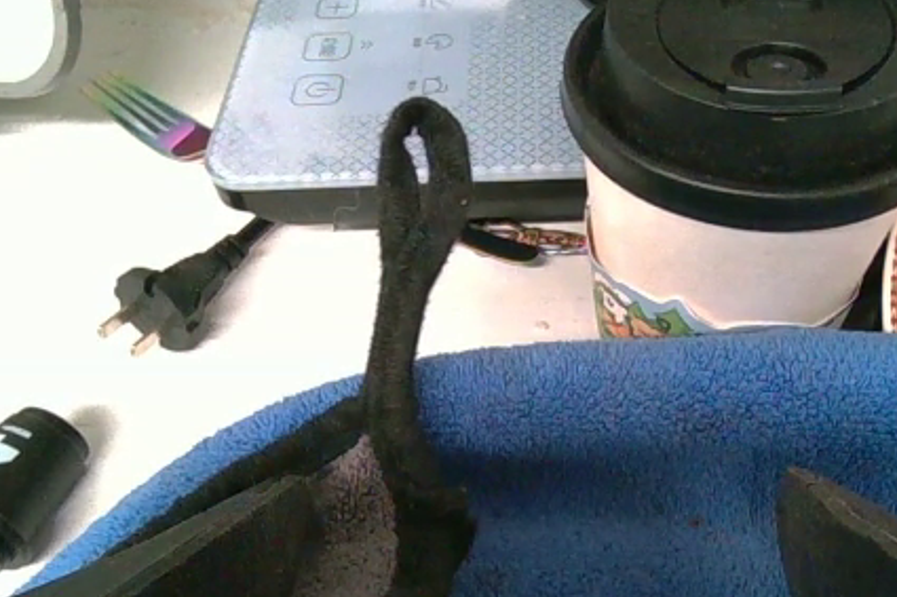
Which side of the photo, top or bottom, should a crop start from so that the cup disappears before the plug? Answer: top
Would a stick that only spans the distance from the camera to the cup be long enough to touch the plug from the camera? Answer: no
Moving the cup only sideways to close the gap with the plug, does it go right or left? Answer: left
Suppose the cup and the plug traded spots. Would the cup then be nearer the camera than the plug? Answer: no
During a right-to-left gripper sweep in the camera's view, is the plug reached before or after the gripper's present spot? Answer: after
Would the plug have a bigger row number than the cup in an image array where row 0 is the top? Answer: yes
